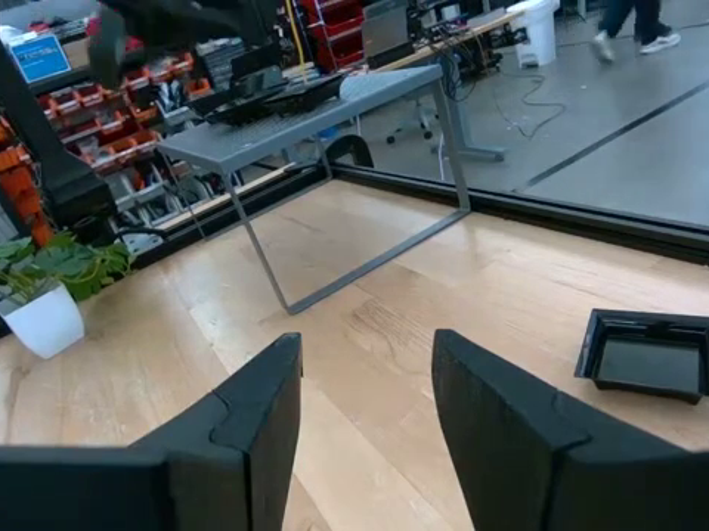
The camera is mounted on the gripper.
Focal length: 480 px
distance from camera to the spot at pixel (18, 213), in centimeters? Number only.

214.0

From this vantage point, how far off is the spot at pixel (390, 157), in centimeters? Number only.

341.3

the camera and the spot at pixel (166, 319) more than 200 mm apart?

yep

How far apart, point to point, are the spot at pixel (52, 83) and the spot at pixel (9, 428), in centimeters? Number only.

182.9

